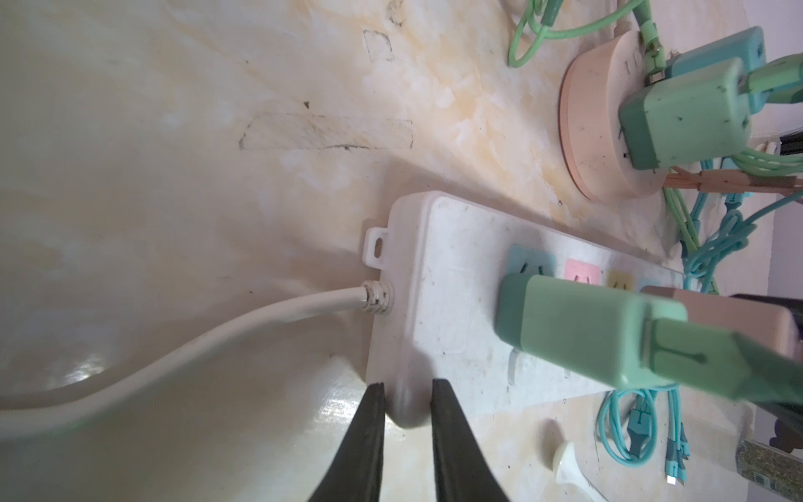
Question: tcp to the strip at (456, 269) along the approach axis, how far
Answer: Close to 1.0 inches.

Question: If the end effector should aim straight at the strip at (456, 269), what in-plane move is needed?
Answer: Move the gripper 0.8 inches to the right and 1.3 inches up.

